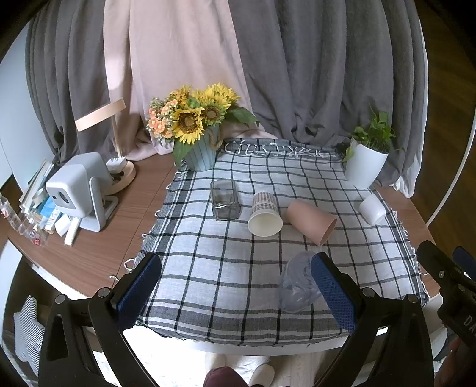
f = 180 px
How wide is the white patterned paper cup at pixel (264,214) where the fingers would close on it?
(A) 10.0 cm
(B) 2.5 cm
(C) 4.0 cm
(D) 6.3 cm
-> (D) 6.3 cm
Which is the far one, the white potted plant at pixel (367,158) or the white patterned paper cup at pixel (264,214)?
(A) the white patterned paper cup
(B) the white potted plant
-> (B) the white potted plant
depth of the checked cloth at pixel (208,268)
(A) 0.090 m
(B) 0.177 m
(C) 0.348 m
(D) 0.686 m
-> (C) 0.348 m
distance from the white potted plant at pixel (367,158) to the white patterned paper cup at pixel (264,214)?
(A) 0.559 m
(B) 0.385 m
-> (B) 0.385 m
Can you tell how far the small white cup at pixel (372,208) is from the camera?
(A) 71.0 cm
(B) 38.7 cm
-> (B) 38.7 cm
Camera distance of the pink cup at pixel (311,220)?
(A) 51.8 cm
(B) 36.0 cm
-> (B) 36.0 cm
